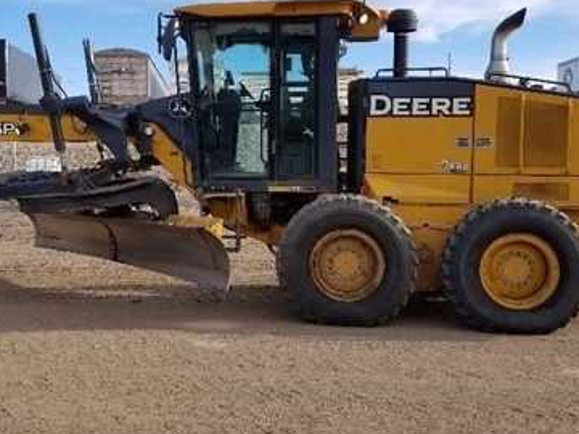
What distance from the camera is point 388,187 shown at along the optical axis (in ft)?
25.5

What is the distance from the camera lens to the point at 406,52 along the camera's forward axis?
8137mm

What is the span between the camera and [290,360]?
6.13 meters

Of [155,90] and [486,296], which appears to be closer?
[486,296]

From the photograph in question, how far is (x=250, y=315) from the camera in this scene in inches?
303

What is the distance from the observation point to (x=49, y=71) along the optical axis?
8.19m

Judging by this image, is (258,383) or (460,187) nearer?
(258,383)

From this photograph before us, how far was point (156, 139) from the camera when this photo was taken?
8.14 m

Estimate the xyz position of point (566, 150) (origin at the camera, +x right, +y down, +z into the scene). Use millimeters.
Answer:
(2369, -573, 7836)

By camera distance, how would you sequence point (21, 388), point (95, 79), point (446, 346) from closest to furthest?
point (21, 388) < point (446, 346) < point (95, 79)

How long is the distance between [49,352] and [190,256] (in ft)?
6.67

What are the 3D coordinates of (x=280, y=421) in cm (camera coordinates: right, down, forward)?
(-5, 110, 487)

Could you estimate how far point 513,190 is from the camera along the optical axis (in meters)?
7.84

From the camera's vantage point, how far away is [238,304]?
26.8 feet

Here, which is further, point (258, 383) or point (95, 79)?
point (95, 79)

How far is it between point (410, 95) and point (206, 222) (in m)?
2.07

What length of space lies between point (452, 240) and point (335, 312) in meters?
1.11

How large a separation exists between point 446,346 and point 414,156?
1.83 metres

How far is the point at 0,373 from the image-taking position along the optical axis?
5.67 metres

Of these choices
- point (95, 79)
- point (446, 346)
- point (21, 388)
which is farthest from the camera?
point (95, 79)

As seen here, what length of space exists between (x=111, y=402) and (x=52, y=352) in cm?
124

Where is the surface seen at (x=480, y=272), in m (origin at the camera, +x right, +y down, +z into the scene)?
(1.52, 0.44, 7.33)

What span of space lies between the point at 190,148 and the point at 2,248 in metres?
4.71
